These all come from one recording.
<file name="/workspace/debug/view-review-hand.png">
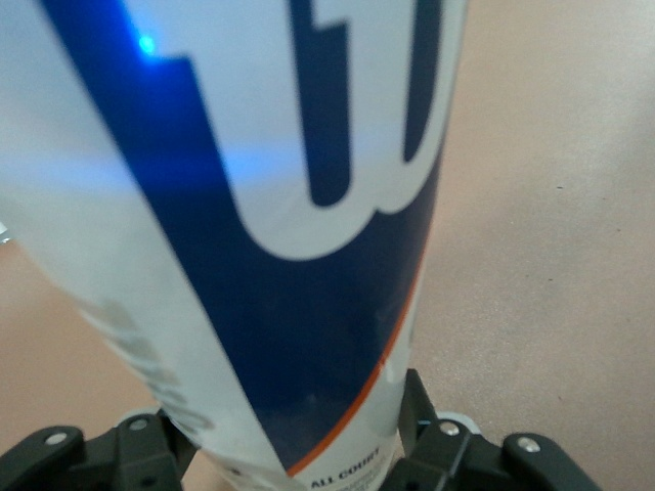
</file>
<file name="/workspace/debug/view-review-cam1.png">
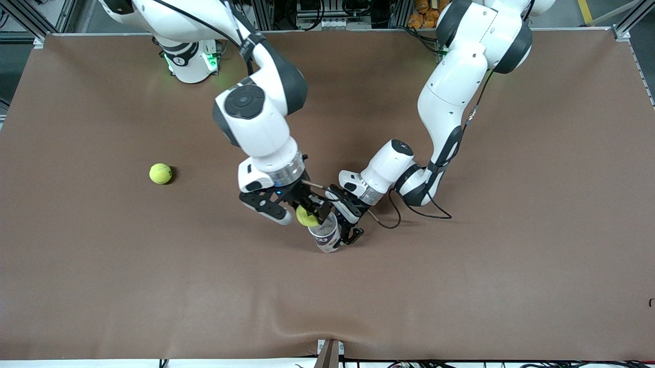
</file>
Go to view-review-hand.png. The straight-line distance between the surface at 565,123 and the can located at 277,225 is 36.5 cm.
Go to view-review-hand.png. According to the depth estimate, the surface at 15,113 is 4.2 cm from the camera.
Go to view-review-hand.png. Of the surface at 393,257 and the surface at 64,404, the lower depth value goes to the surface at 393,257.
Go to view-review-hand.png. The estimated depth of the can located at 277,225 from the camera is 5.2 cm.
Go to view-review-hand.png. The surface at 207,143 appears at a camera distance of 4.5 cm.
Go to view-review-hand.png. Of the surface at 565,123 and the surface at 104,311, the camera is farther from the surface at 565,123.
